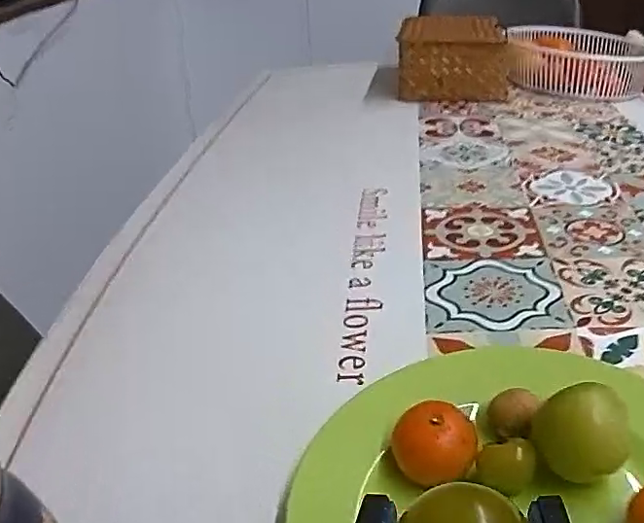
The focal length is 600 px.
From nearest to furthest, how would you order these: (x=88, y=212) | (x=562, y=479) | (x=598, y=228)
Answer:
(x=562, y=479) → (x=598, y=228) → (x=88, y=212)

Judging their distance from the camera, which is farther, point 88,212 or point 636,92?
point 88,212

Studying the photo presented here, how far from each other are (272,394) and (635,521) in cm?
21.8

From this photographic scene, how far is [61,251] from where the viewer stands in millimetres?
1244

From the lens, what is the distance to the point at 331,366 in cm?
36.8

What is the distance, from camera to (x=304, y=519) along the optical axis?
0.816ft

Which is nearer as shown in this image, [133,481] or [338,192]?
[133,481]

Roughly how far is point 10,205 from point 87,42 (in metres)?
0.475

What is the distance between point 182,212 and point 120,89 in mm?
1067

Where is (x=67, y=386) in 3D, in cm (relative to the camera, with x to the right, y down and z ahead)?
(-18.2, 7.8, 38.8)

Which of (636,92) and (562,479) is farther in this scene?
(636,92)

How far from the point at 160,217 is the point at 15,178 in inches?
26.55

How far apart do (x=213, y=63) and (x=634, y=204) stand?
5.525 feet

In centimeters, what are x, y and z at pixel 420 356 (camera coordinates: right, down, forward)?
(6.1, 5.9, 36.7)

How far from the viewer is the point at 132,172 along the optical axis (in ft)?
5.185

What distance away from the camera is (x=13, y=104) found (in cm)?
106.0

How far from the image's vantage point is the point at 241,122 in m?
0.842

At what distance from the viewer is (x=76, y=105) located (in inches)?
50.71

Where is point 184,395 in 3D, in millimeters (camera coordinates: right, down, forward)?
(-88, 80, 364)

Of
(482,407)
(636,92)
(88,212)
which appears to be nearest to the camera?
(482,407)

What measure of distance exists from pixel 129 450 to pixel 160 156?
1.529 metres

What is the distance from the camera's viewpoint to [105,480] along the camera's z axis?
31.1 cm

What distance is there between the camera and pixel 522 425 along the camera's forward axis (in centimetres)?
27.4
